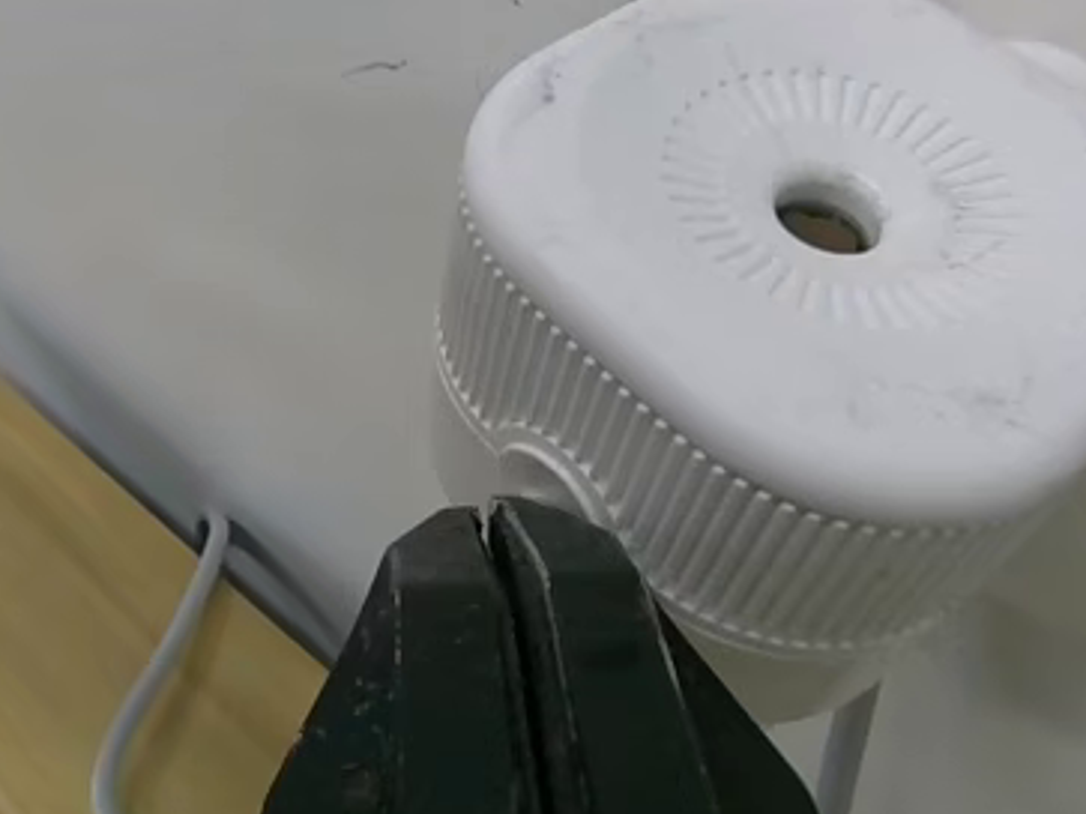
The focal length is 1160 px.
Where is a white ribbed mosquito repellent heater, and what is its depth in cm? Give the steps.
Pixel: (824, 270)
Edges: (500, 84), (1065, 493)
Apparent size = sqrt((1065 - 500)^2 + (493 - 84)^2) = 697 px
Physical size ≈ 5.5 cm
Distance from the camera = focal length * physical size / apparent size = 1160 * 5.5 / 697 = 9.2 cm
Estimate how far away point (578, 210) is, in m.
0.10
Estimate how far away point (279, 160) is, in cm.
28.7
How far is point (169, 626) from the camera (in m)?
0.36
